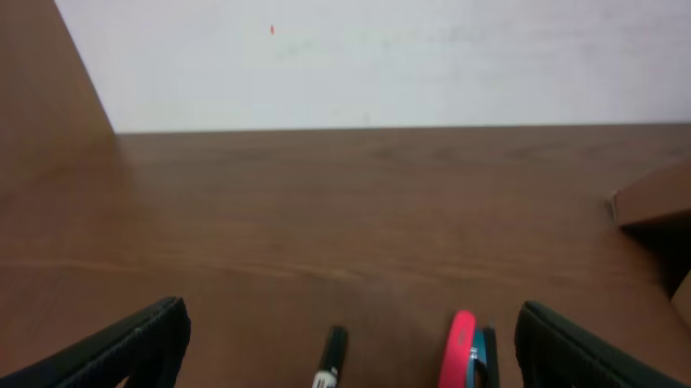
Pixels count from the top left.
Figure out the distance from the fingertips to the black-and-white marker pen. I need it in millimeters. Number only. 176
